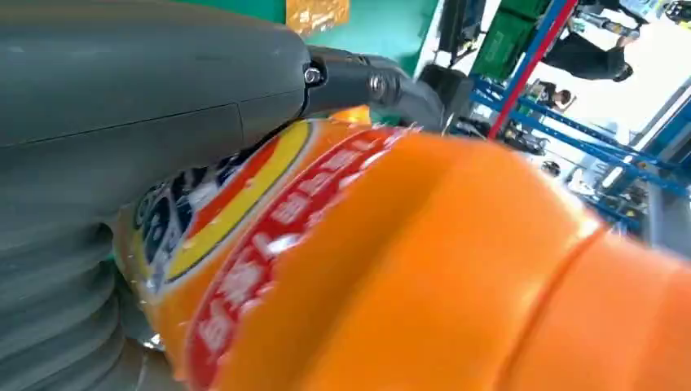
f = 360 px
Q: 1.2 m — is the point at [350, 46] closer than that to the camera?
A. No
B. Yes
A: B. Yes
